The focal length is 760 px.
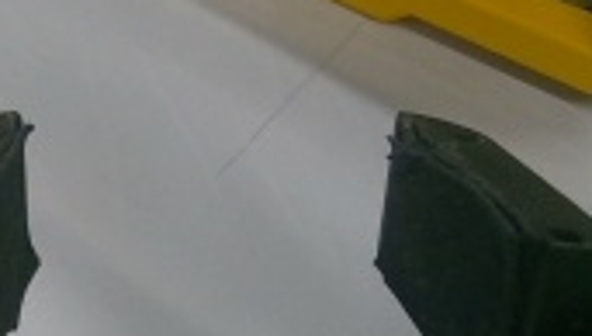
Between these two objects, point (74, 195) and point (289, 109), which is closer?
point (74, 195)

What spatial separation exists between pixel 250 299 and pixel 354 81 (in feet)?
0.280

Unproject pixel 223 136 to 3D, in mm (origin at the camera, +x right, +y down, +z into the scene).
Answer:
(-23, -10, 232)

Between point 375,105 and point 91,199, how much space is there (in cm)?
9.3

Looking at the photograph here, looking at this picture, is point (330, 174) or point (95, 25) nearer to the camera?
point (330, 174)

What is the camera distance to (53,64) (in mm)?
245

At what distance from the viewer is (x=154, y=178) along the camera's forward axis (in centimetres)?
22.0

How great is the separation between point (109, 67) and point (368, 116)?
0.086 m

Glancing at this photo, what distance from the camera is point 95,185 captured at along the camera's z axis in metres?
0.217

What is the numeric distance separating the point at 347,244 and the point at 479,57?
0.086 meters

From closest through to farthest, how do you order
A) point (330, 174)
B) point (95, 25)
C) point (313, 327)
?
point (313, 327)
point (330, 174)
point (95, 25)

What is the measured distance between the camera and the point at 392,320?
0.660ft

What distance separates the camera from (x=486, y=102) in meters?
0.248

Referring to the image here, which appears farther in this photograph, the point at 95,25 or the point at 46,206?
the point at 95,25

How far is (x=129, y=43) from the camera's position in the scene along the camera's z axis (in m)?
0.253

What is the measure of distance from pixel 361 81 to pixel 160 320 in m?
0.104

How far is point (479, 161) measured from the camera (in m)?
0.097

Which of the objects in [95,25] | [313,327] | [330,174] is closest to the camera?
[313,327]

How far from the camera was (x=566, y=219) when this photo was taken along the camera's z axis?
0.280 ft

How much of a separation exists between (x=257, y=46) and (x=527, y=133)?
0.088m

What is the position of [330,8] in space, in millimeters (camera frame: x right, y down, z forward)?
(11, -56, 270)

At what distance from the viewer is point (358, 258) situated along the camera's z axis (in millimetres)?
211

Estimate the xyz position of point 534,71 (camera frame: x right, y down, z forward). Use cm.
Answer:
(7.4, -3.1, 25.8)
